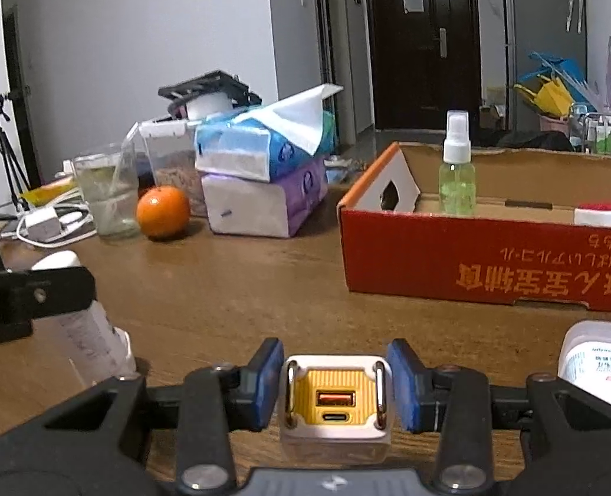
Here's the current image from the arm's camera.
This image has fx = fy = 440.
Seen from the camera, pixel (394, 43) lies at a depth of 4259 millimetres.
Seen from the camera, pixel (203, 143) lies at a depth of 458 millimetres.
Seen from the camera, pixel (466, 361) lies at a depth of 257 millimetres.
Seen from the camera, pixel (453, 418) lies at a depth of 74 millimetres.
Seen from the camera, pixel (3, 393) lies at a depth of 261 millimetres.
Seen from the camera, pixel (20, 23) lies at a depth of 3219 millimetres.
